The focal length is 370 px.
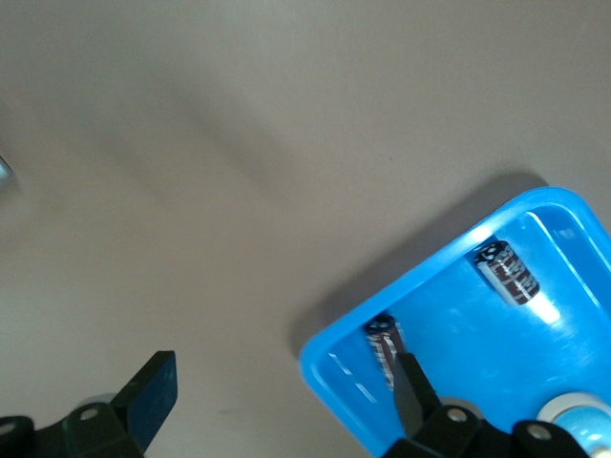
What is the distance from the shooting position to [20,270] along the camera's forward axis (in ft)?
1.171

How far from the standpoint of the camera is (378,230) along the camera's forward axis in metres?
0.317

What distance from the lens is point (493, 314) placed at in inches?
12.88

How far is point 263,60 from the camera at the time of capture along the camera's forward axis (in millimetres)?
289

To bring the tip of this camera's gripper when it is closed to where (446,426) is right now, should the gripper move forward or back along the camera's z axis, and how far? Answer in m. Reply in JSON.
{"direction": "back", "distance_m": 0.065}

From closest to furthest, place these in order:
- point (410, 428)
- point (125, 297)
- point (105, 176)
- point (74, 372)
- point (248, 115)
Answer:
point (410, 428), point (248, 115), point (105, 176), point (125, 297), point (74, 372)

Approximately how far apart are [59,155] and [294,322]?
0.846 feet

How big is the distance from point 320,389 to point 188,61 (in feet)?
0.976

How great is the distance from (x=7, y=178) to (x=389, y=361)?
1.237ft

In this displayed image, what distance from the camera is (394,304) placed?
1.092ft

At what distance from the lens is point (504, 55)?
27.4cm

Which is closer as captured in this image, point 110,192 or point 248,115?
point 248,115

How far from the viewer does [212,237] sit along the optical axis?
1.087 ft

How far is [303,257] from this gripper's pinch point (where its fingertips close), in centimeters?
17.0

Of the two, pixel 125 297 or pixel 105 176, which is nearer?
pixel 105 176

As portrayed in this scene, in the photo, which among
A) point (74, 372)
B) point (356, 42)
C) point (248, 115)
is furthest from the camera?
point (74, 372)

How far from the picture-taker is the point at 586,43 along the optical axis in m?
0.267

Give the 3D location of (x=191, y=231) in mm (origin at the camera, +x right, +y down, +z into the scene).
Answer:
(-105, -1, 332)

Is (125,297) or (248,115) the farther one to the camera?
(125,297)

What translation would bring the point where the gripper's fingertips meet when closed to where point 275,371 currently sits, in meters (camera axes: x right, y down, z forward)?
(-0.022, 0.074, 0.199)

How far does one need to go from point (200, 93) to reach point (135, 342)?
24.8 centimetres

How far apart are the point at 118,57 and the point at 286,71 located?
0.137 metres

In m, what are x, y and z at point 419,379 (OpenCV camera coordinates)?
(0.038, 0.050, 0.127)

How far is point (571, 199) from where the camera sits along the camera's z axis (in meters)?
0.266

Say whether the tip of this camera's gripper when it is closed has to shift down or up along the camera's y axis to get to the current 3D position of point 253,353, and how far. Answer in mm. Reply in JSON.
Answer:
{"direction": "down", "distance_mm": 55}

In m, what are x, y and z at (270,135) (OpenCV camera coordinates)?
(-0.031, -0.080, 0.304)

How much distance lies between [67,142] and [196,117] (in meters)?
0.119
